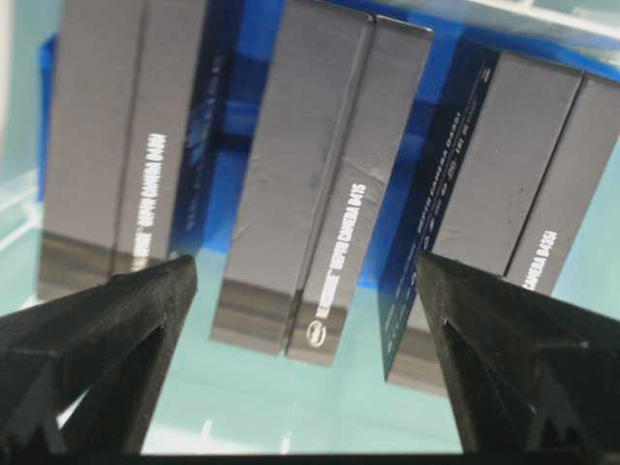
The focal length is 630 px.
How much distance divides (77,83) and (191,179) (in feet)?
0.203

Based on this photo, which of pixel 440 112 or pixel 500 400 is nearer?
pixel 500 400

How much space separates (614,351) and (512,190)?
0.523 feet

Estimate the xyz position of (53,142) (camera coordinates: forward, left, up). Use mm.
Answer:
(245, 98, 39)

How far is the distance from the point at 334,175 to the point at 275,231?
0.107 ft

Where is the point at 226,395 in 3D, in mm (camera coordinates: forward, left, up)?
(293, 37, -72)

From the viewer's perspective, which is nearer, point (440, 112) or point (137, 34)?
point (137, 34)

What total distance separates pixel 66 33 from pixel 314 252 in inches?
4.88

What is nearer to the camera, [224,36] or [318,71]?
[318,71]

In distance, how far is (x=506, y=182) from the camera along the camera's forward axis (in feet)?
0.778

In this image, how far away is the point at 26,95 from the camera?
29.9 centimetres

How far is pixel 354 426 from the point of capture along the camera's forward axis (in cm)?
31.7

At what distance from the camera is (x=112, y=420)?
0.390 feet

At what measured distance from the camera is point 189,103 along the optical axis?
0.236 metres

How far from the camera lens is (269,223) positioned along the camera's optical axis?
9.84 inches

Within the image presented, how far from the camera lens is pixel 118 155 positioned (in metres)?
0.244

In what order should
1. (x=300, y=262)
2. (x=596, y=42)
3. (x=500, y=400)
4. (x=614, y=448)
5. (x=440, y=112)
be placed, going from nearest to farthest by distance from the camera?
(x=614, y=448), (x=500, y=400), (x=596, y=42), (x=300, y=262), (x=440, y=112)

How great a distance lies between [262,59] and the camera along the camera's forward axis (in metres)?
0.314

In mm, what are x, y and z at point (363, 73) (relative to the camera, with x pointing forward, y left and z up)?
(228, -21, 61)

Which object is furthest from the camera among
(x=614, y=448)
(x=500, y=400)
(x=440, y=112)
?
(x=440, y=112)

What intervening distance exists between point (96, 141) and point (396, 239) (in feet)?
0.532

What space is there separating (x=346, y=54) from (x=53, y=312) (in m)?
0.155

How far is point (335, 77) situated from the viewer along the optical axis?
0.750ft
